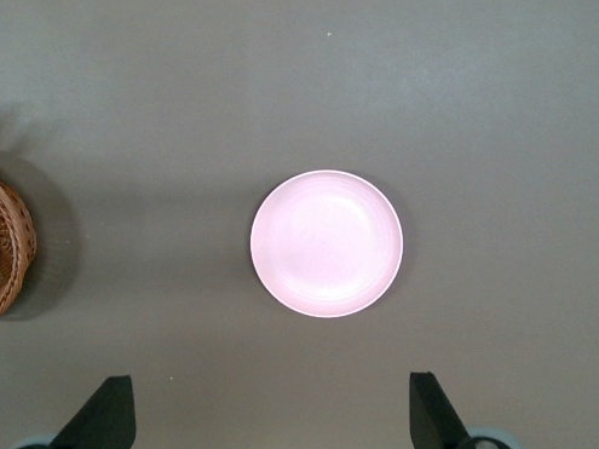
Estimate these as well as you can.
- Give me the range from the camera to the spot at (307, 81). Roughly is fine.
- Roughly 586 mm from the viewpoint.
- In this picture, how far from the camera is the pink plate at (327, 243)? Roughly is fine.
- I'd say 617 mm.
- Quick one: depth of the spot at (212, 216)? Roughly is fine.
- 634 mm.
- What's the camera depth reading for the spot at (529, 322)? Roughly is fine.
- The depth is 631 mm.
- Give the depth of the spot at (254, 209) relative to the camera. Roughly is fine.
- 627 mm from the camera.
- How far does the camera sit from the spot at (542, 263)? Roughly is fine.
- 612 mm, roughly.
- Estimate the distance between the camera and the spot at (401, 391). Roughly is fine.
- It's 667 mm away.
- camera to the spot at (487, 422) distance pls
Roughly is fine.
- Around 668 mm.
